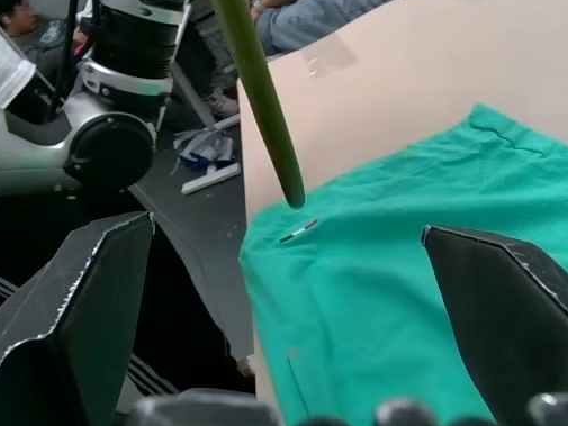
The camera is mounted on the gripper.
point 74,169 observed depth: 0.319 metres
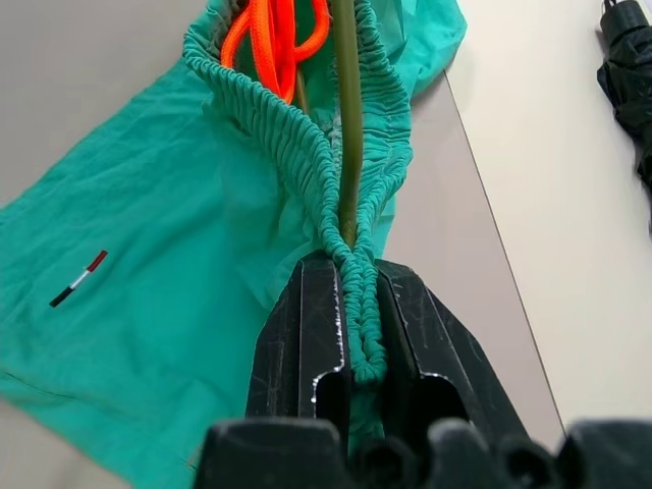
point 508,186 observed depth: 0.338 metres
